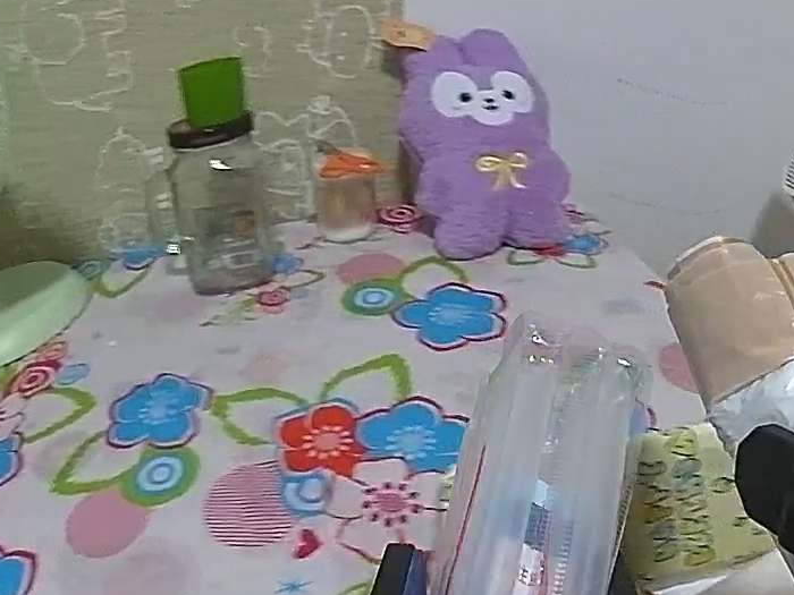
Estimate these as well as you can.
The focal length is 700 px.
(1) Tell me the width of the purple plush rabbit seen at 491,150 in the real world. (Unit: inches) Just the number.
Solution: 4.9
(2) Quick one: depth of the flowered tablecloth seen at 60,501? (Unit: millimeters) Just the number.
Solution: 349
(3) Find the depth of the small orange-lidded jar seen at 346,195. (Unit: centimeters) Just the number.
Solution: 59.2
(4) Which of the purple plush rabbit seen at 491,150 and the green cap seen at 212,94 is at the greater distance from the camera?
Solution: purple plush rabbit
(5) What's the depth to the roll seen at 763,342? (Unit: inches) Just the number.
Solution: 5.3
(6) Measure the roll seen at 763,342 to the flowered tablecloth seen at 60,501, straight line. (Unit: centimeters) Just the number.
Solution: 38.5
